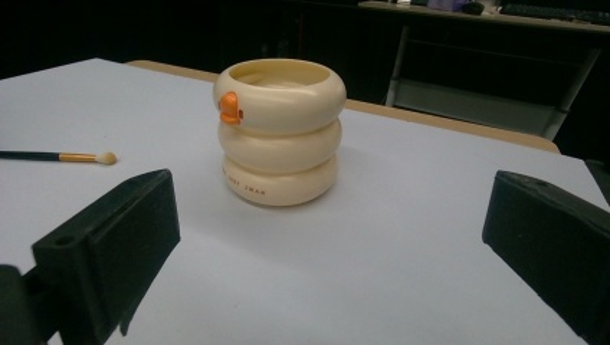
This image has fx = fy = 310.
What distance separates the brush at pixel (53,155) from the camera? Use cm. roughly 29.9cm
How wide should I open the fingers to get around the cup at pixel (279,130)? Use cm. roughly 9.6cm
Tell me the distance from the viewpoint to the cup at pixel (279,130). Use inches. roughly 8.5in
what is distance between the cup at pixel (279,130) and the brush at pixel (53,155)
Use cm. roughly 24.1cm
